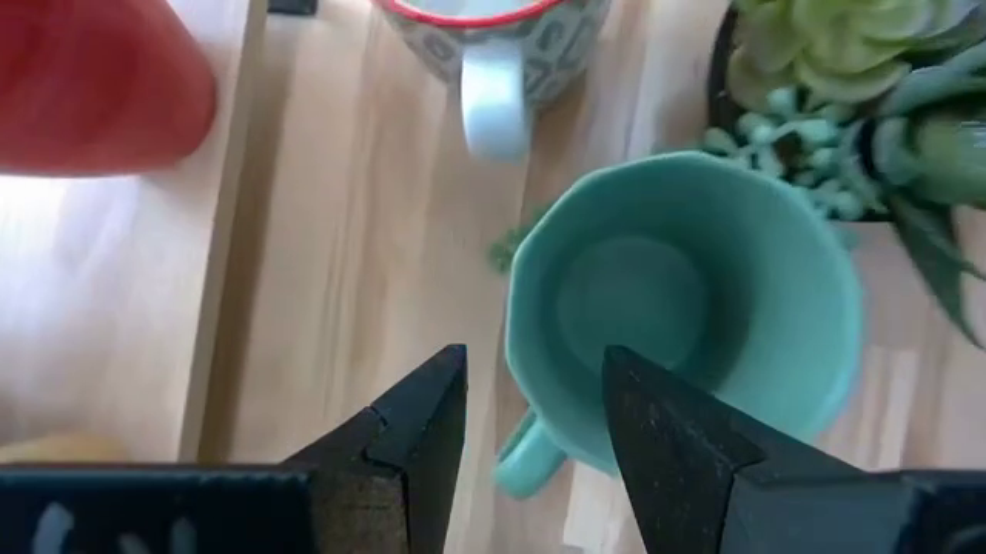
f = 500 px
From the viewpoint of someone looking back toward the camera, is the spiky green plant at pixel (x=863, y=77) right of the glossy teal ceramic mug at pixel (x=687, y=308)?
no
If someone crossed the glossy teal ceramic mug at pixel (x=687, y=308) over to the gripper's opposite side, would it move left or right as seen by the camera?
left
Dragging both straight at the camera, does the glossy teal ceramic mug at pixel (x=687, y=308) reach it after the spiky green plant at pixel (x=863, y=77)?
yes
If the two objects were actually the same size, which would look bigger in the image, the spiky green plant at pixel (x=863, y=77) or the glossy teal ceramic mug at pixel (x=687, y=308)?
the spiky green plant
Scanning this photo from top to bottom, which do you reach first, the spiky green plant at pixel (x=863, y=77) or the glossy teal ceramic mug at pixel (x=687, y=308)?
the spiky green plant
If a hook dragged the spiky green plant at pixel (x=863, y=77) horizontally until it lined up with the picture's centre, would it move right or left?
left
